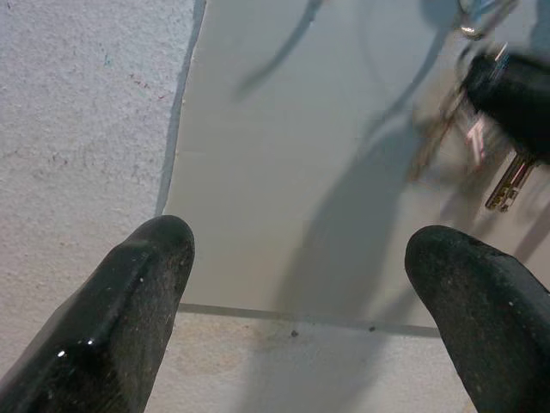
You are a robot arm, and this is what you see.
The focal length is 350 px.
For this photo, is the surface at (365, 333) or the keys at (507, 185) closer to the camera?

keys at (507, 185)

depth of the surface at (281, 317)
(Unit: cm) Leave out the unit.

20.6

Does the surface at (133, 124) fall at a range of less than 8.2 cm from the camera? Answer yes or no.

no

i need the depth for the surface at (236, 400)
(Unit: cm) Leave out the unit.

22.9

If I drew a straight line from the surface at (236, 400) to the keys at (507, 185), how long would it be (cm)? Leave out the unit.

21.0

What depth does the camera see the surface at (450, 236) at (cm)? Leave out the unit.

8.9

